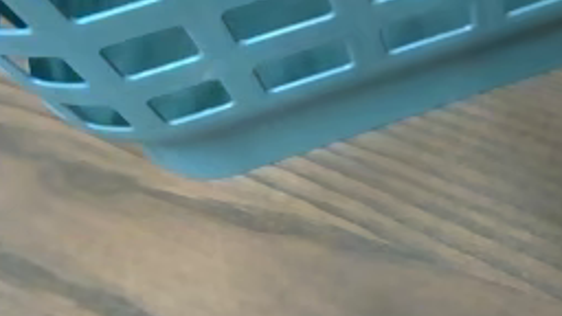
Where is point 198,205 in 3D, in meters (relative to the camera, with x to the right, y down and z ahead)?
(-0.027, 0.017, 0.254)

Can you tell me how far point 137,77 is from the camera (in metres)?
0.192

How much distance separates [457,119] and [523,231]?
4.9 cm

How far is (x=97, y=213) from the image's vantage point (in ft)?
0.873

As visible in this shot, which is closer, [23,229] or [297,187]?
[297,187]

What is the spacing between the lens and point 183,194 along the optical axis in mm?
259

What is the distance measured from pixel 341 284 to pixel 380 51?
0.072 meters

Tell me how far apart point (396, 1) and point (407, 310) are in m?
0.089

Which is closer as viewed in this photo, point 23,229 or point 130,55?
point 130,55

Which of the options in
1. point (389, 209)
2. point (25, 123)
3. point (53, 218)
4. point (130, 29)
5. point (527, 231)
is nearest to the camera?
point (130, 29)

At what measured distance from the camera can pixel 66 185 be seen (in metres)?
0.278

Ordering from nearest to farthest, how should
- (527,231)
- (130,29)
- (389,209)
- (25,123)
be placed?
(130,29) < (527,231) < (389,209) < (25,123)

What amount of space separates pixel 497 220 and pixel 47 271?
15.2 centimetres

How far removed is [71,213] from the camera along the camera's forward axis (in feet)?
0.886

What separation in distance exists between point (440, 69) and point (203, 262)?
0.099 meters

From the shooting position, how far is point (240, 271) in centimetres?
23.4

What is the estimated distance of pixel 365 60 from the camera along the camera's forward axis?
20.2 centimetres

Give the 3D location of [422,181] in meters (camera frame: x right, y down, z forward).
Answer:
(0.046, 0.007, 0.230)

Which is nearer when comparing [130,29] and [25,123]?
[130,29]

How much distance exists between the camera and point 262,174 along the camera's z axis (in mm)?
252

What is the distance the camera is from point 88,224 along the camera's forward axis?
0.265 m

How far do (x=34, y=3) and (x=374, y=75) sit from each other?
9.0 centimetres

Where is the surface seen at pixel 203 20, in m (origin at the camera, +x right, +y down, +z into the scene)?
(-0.017, -0.032, 0.177)
